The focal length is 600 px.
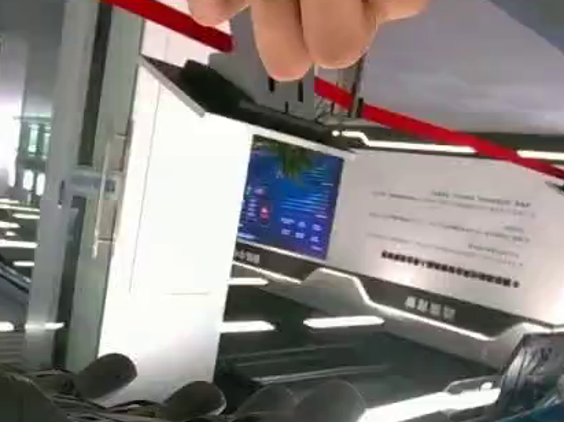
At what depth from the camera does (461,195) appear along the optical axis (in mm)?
7453

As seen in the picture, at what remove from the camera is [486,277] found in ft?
23.629

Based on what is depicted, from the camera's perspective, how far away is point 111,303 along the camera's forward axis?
3.281 meters

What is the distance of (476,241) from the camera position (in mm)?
7308

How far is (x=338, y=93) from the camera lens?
70.00 inches

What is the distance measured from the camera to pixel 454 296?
7371mm

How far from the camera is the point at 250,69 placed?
4.315 ft
